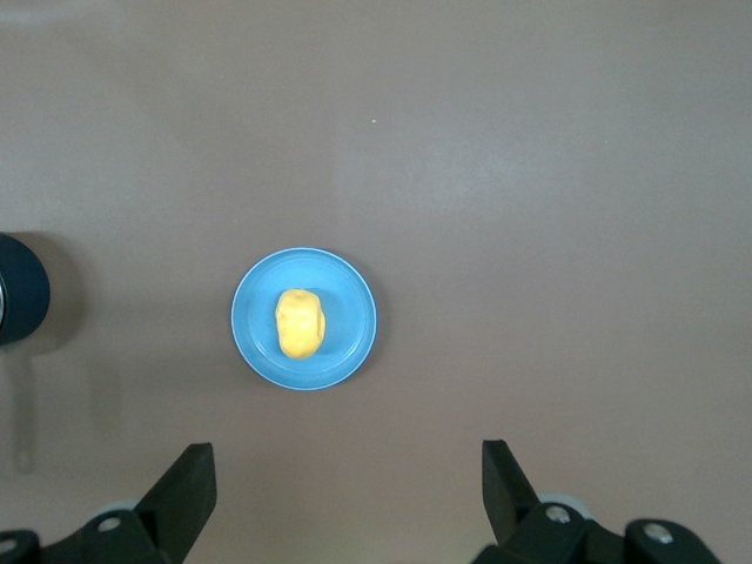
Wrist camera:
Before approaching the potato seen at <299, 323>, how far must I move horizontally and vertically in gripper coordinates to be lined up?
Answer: 8.8 centimetres left / 4.0 centimetres down
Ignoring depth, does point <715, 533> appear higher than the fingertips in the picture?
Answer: no
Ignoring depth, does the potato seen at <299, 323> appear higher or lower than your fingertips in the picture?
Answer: higher
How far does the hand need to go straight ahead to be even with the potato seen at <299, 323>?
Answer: around 42.0 centimetres
